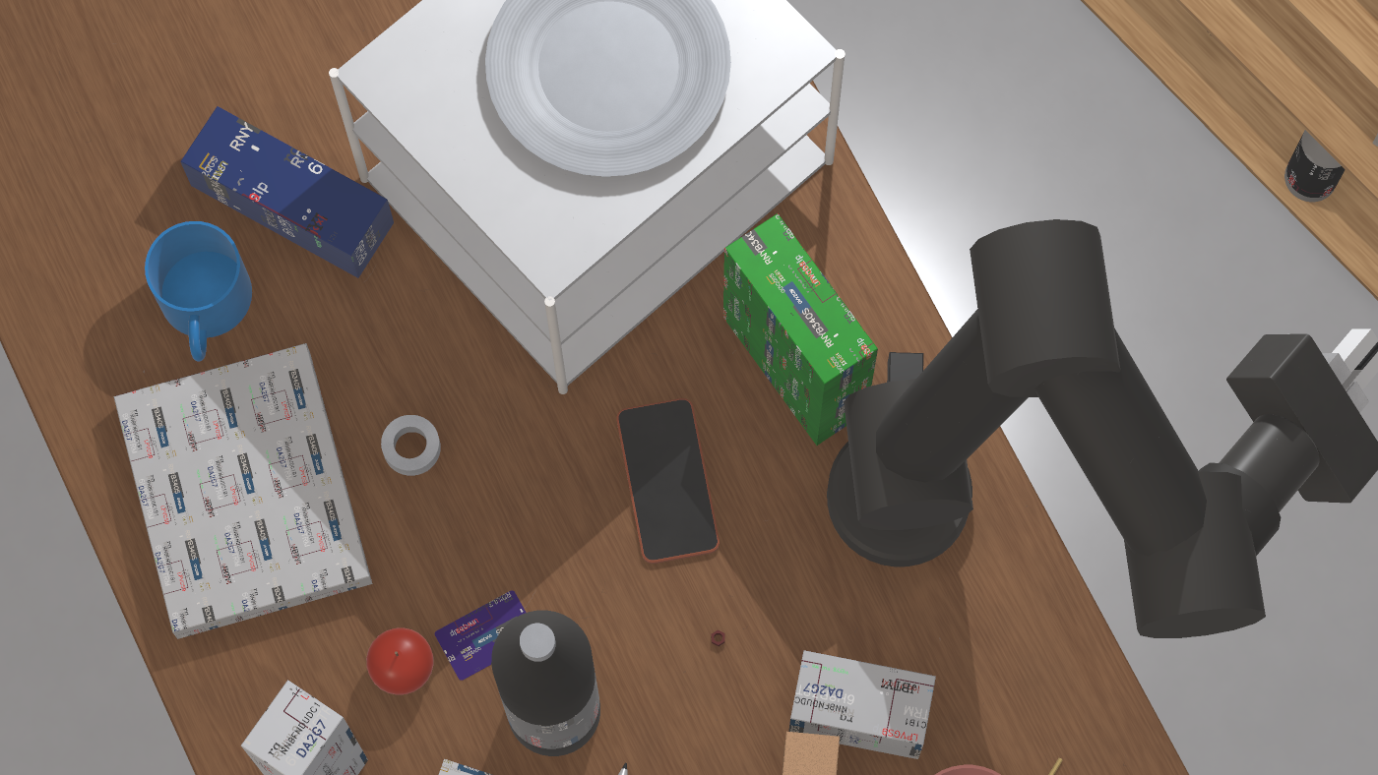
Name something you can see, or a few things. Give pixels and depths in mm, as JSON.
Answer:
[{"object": "bottle", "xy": [546, 682], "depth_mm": 2721}, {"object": "card", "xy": [477, 634], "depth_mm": 3002}]

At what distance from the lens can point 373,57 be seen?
287.9cm

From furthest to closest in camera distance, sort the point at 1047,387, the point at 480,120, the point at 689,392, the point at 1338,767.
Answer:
the point at 1338,767, the point at 689,392, the point at 480,120, the point at 1047,387

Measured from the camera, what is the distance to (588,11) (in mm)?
2886

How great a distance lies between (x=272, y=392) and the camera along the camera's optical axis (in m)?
3.041

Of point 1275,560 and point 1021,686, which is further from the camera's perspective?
point 1275,560

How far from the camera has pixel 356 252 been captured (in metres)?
3.053

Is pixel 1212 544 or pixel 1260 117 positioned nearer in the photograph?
pixel 1212 544

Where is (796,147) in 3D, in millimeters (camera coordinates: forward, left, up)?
(3135, -107, 238)

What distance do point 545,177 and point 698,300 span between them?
1.007 feet

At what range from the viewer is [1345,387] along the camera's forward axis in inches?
105.12

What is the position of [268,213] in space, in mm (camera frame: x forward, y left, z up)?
(3068, 407, 168)

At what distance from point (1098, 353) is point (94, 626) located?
162.6cm

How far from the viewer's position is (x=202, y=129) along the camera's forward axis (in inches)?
121.20

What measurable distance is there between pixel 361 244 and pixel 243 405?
19.2cm

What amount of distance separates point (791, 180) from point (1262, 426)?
2.192 feet

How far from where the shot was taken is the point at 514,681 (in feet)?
8.963

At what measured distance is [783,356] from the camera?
2.944 meters
